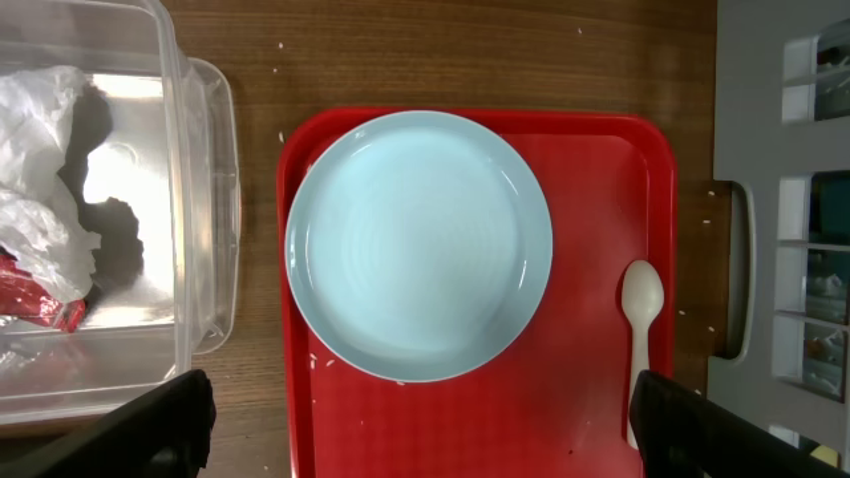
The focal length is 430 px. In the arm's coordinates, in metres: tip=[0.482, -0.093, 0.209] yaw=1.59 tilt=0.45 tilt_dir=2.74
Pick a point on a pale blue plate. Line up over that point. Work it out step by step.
Pale blue plate: at (419, 246)
Spot straight below the gripper: (364, 274)
Offset right in the image ≈ 0.039 m
Offset up in the image ≈ 0.019 m
Image right, in the arm's axes = (cos(yaw), sin(yaw)) = (cos(1.59), sin(1.59)) = (-0.019, 1.000)
Image up, in the arm's axes = (-sin(yaw), cos(yaw)) = (-1.000, -0.019)
Move = offset right * image right + offset up * image up = 0.039 * (-0.019, 1.000) + 0.019 * (-1.000, -0.019) = (-0.020, 0.039) m
Goal = tip + move = (0.482, -0.093) + (-0.020, 0.039) = (0.462, -0.054) m
Length of the move = sqrt((-0.020)^2 + 0.039^2) = 0.044 m
Lined up to begin with (within 0.02 m)? 0.044 >= 0.02, so no
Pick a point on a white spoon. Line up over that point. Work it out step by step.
White spoon: at (642, 331)
Spot straight below the gripper: (364, 274)
Offset right in the image ≈ 0.224 m
Offset up in the image ≈ -0.050 m
Image right, in the arm's axes = (cos(yaw), sin(yaw)) = (cos(1.59), sin(1.59)) = (-0.019, 1.000)
Image up, in the arm's axes = (-sin(yaw), cos(yaw)) = (-1.000, -0.019)
Move = offset right * image right + offset up * image up = 0.224 * (-0.019, 1.000) + (-0.050) * (-1.000, -0.019) = (0.046, 0.225) m
Goal = tip + move = (0.482, -0.093) + (0.046, 0.225) = (0.528, 0.132) m
Length of the move = sqrt(0.046^2 + 0.225^2) = 0.230 m
Lined up to begin with (within 0.02 m)? 0.230 >= 0.02, so no
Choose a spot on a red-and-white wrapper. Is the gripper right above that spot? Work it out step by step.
Red-and-white wrapper: at (32, 299)
Spot straight below the gripper: (364, 274)
Offset right in the image ≈ -0.194 m
Offset up in the image ≈ -0.009 m
Image right, in the arm's axes = (cos(yaw), sin(yaw)) = (cos(1.59), sin(1.59)) = (-0.019, 1.000)
Image up, in the arm's axes = (-sin(yaw), cos(yaw)) = (-1.000, -0.019)
Move = offset right * image right + offset up * image up = -0.194 * (-0.019, 1.000) + (-0.009) * (-1.000, -0.019) = (0.013, -0.194) m
Goal = tip + move = (0.482, -0.093) + (0.013, -0.194) = (0.495, -0.287) m
Length of the move = sqrt(0.013^2 + (-0.194)^2) = 0.194 m
Lined up (within 0.02 m)? 0.194 >= 0.02, so no
